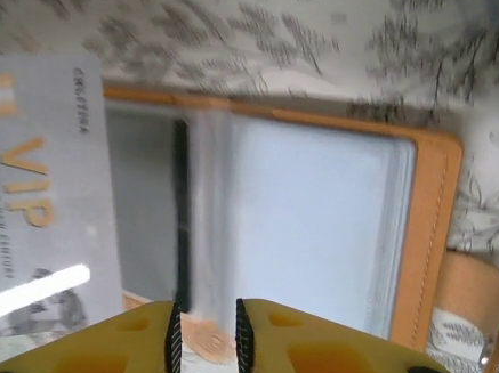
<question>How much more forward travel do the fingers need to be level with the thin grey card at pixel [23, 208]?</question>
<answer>Around 38 mm.</answer>
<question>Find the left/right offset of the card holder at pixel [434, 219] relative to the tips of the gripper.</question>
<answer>69 mm right.</answer>
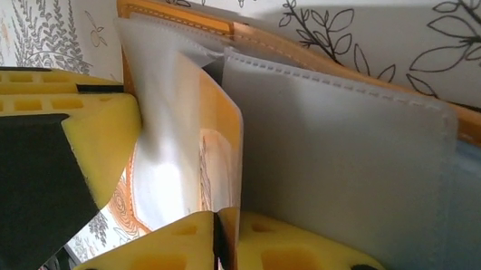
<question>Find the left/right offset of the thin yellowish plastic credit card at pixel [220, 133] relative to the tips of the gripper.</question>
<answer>1 mm left.</answer>
